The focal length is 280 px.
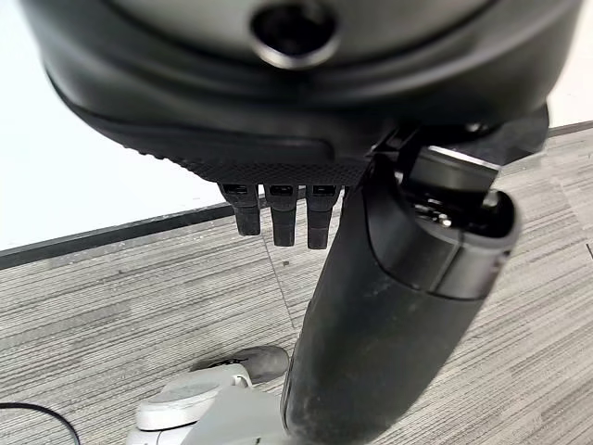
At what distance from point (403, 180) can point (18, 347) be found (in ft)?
2.427

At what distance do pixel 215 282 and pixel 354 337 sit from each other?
58.0 centimetres

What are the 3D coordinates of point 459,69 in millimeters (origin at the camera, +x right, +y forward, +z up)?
(23, 44, 25)

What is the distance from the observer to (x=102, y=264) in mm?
569

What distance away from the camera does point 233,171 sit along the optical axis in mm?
82

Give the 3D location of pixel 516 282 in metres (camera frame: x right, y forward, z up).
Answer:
(0.575, 0.784, -0.140)

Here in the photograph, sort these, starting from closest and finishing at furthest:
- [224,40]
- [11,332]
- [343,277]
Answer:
[224,40] < [343,277] < [11,332]

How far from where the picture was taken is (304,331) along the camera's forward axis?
0.100 m

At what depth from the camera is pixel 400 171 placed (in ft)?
0.212

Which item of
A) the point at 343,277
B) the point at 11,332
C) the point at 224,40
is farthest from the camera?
the point at 11,332

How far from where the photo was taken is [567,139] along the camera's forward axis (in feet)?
3.298

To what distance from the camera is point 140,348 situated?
54.8cm

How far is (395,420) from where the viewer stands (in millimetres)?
93

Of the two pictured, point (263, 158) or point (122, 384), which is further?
point (122, 384)

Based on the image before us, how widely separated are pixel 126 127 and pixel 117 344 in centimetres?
63.2

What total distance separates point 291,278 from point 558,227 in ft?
2.807

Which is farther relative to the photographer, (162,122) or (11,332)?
(11,332)

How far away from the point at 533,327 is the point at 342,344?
36.44 inches

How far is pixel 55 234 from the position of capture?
538 millimetres

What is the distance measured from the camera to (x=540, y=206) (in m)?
0.884

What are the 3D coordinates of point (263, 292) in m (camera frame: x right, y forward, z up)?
(-0.104, 0.627, -0.135)

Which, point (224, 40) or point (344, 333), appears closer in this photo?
point (224, 40)

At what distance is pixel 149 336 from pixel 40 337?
18.4 cm
